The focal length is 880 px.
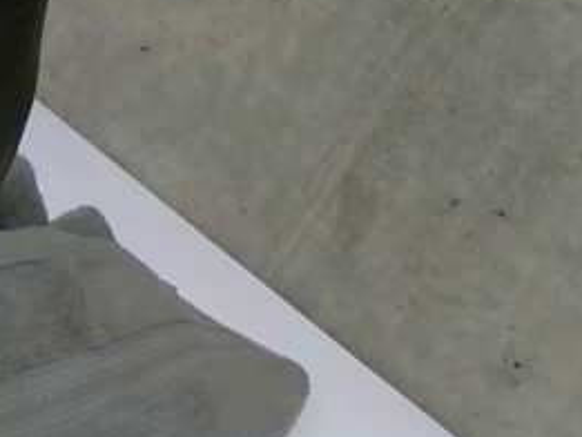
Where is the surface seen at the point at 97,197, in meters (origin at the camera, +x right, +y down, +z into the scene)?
(-0.155, -0.019, 0.753)

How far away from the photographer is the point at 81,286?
47.8 centimetres

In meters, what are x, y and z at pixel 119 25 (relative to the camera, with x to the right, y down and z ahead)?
(-0.152, -0.174, 0.812)

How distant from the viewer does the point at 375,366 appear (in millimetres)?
735

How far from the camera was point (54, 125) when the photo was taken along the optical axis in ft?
2.71

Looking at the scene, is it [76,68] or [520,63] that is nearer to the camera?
[520,63]

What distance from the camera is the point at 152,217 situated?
2.535ft

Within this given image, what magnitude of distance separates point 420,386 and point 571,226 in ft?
0.59

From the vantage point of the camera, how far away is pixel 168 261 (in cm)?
72.3

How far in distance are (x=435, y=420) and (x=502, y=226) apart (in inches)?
6.57

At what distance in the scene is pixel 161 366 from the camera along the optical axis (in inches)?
19.34

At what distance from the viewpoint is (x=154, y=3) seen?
0.80m

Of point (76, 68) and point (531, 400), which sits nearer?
point (531, 400)

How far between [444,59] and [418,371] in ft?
0.83

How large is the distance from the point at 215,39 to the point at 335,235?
201 millimetres

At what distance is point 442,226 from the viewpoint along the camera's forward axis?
27.55 inches

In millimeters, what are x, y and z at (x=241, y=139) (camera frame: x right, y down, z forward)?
(-40, -69, 770)

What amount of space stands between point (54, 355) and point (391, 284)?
0.34 metres

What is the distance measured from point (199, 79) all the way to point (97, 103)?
10.7 cm

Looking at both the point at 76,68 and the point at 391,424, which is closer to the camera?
the point at 391,424

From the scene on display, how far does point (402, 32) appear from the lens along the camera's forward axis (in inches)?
27.52
